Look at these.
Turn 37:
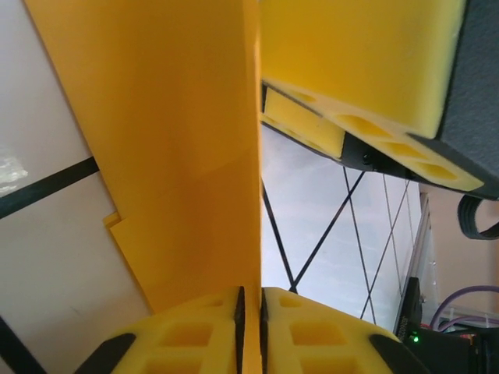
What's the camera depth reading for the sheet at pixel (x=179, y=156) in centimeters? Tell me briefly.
About 9.2 centimeters from the camera.
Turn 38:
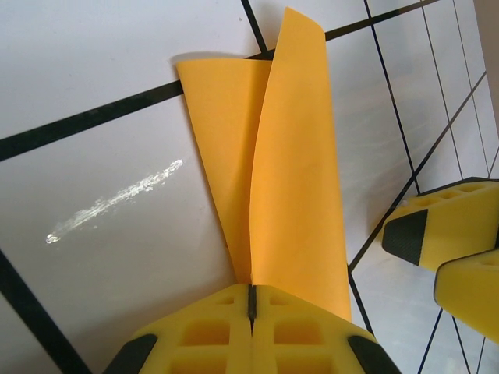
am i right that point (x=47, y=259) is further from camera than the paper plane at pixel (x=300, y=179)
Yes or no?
no
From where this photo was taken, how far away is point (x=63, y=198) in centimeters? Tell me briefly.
Maybe 6.8 centimeters.
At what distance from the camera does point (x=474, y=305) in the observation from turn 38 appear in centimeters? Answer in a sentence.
It's 9.5 centimeters away.
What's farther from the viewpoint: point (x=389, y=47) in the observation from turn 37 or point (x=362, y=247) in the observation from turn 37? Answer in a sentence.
Point (x=362, y=247) in the observation from turn 37 is further away.
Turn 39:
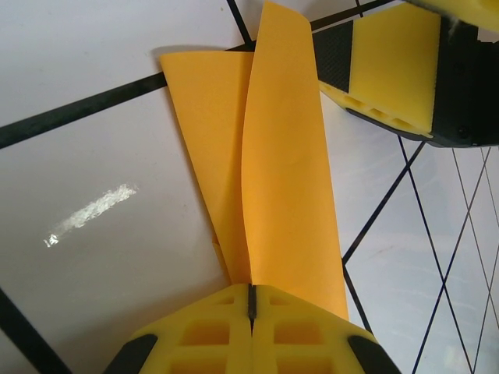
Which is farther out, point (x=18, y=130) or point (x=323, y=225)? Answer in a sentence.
That's point (x=323, y=225).
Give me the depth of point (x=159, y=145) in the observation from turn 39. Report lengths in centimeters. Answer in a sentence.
Point (x=159, y=145) in the observation from turn 39 sits about 8.6 centimeters away.
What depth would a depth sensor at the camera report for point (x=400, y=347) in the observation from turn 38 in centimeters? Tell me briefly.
Depth: 17.3 centimeters.
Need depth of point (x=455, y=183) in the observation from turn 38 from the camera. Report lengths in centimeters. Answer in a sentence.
That's 16.9 centimeters.
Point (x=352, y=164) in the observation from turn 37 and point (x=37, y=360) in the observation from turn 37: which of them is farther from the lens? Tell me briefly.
Looks like point (x=352, y=164) in the observation from turn 37.
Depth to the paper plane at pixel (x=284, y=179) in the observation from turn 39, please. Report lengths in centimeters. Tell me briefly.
About 10.6 centimeters from the camera.
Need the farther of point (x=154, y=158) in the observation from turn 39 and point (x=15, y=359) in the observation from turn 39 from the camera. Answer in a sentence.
It would be point (x=154, y=158) in the observation from turn 39.
